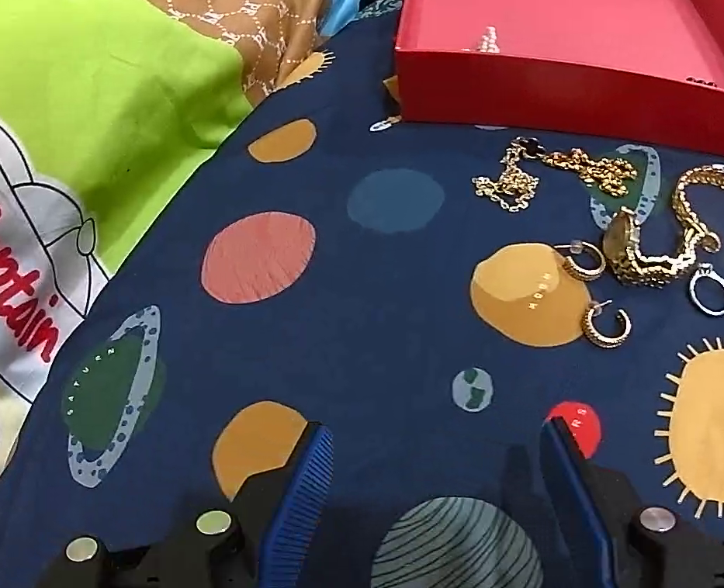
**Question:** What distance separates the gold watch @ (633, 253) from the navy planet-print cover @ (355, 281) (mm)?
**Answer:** 106 mm.

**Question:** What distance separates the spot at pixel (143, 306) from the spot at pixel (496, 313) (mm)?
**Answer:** 138 mm.

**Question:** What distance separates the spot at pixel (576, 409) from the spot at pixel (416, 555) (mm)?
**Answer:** 67 mm.

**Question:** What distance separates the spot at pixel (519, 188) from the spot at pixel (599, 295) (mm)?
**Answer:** 62 mm.

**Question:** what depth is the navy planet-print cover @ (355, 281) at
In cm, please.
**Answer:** 17.6 cm.

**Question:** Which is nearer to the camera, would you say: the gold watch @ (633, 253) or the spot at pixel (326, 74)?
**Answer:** The gold watch @ (633, 253).

